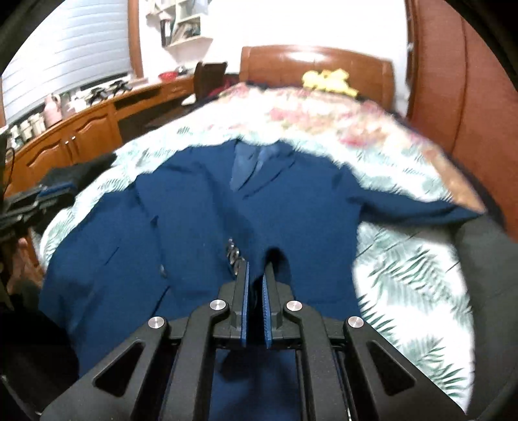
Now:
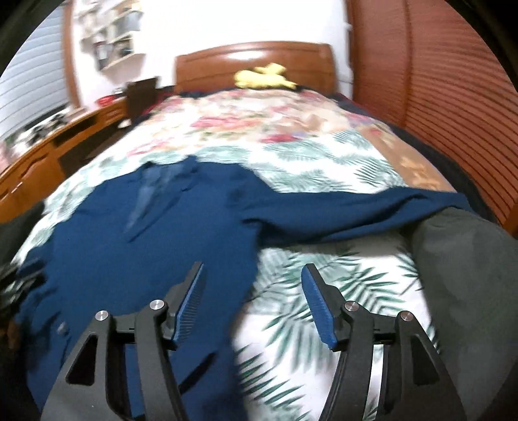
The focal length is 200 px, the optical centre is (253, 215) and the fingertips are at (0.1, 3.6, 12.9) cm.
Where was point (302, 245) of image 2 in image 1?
[387, 223]
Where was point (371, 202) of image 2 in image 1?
[431, 204]
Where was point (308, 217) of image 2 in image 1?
[393, 205]
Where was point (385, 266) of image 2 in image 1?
[439, 248]
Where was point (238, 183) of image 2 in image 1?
[335, 171]
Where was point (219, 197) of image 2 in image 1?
[321, 178]
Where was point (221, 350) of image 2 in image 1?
[346, 286]
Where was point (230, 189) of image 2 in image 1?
[330, 174]
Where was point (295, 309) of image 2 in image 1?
[386, 266]
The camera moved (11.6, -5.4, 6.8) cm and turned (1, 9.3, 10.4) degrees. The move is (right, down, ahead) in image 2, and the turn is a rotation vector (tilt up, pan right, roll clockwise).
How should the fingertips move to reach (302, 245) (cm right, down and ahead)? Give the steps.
In image 1: (387, 223)
Lens distortion: too large to triangulate
Estimated depth ≈ 25.8 cm
Right of the camera ≈ 6.5 cm
Down from the camera ≈ 4.0 cm
Offset = (right, down, depth) - fingertips = (6.5, 4.0, 25.8) - (0.1, 3.6, 12.9) = (6.4, 0.4, 12.9) cm
Between the fingers? no
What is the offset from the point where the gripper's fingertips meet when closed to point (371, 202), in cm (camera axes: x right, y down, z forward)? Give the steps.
In image 1: (431, 204)
Lens distortion: too large to triangulate
Estimated depth ≈ 24.5 cm
Right of the camera ≈ 16.6 cm
Down from the camera ≈ -1.7 cm
Offset = (right, down, depth) - fingertips = (16.6, -1.7, 24.5) - (0.1, 3.6, 12.9) = (16.5, -5.3, 11.6) cm
Between the fingers? no
